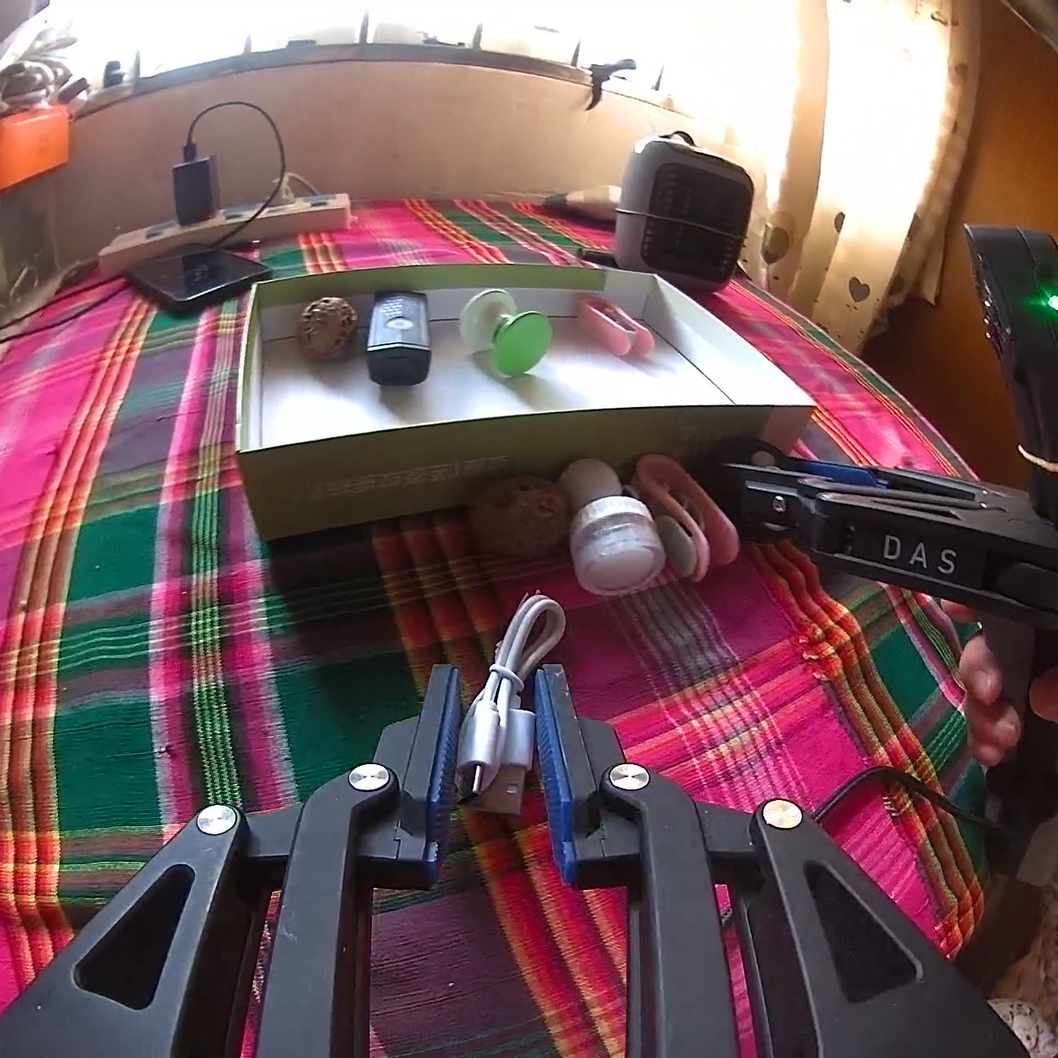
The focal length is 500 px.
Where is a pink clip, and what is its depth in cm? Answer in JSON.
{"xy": [601, 317], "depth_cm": 25.3}
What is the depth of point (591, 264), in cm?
37.7
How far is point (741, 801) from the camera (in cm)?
11.5
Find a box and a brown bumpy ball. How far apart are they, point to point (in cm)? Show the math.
Box: at (330, 449), depth ~ 13.0 cm
Brown bumpy ball: at (520, 516), depth ~ 14.4 cm
Gap in the image plane ~ 5.5 cm
Depth gap = 14.4 - 13.0 = 1.4 cm
Total distance = sqrt(gap in the image plane**2 + depth gap**2) = sqrt(5.5**2 + 1.4**2) = 5.7 cm
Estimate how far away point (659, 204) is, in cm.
31.1
